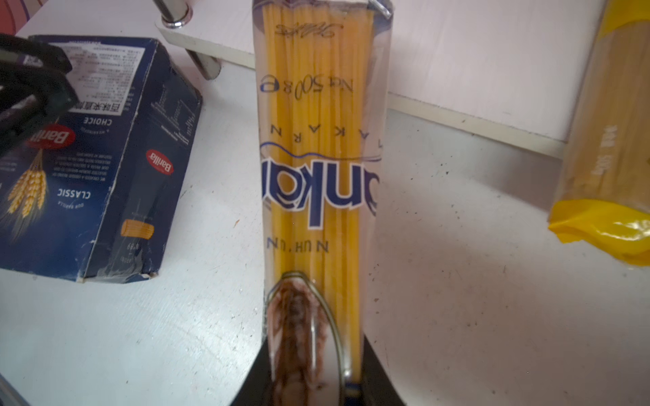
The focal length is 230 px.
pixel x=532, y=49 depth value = 7 inches
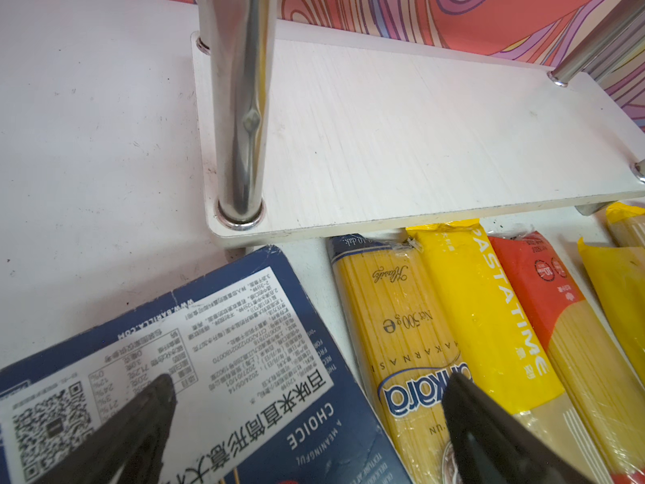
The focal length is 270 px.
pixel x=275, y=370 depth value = 5 inches
